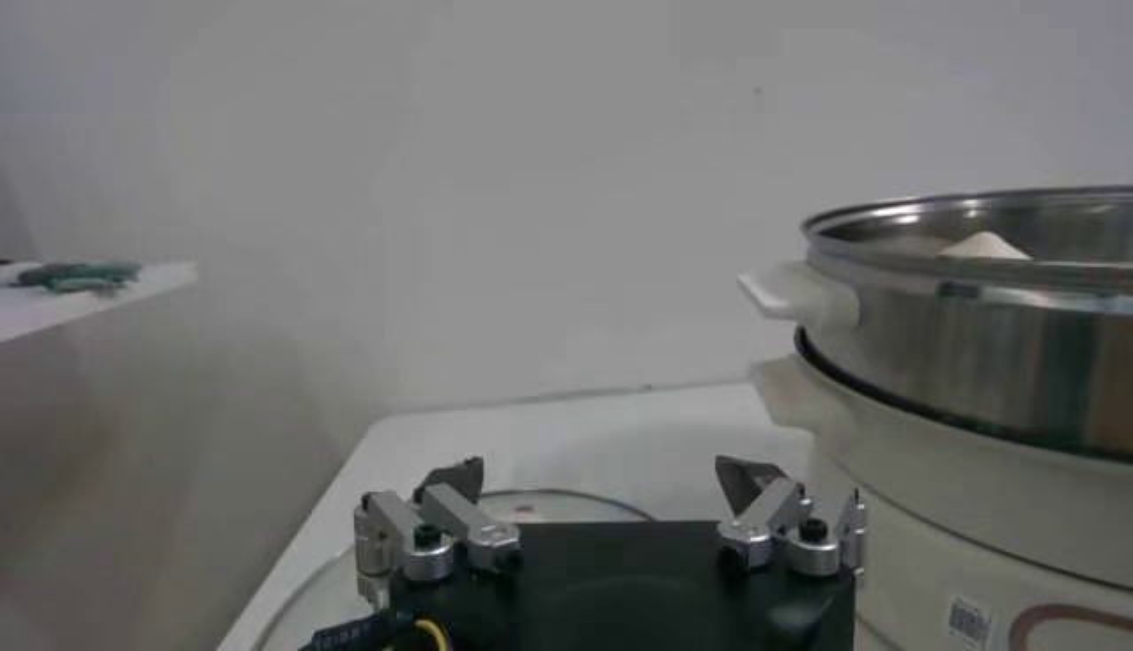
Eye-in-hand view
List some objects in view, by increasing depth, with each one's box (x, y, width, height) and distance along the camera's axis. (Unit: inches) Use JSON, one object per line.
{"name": "stainless steel steamer pot", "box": [740, 186, 393, 274], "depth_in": 8.6}
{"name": "white electric cooker", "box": [751, 356, 382, 295], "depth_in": 10.1}
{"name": "dark green object", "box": [14, 262, 128, 32], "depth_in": 17.2}

